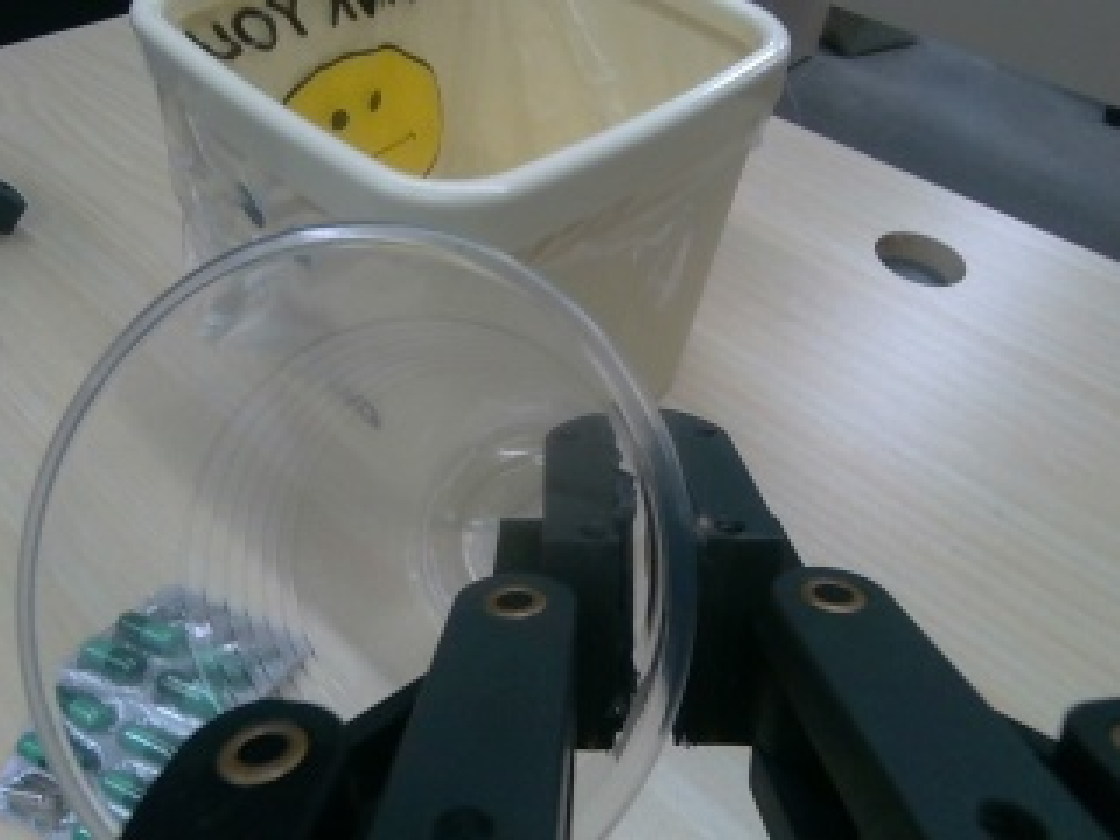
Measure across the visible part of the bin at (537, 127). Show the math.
Real size: about 17.5 cm
Opposite edges: (180, 197), (729, 197)
Size in the image = 729 - 180 = 549 px
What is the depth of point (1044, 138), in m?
1.844
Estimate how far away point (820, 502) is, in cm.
30.1
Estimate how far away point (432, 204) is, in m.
0.168
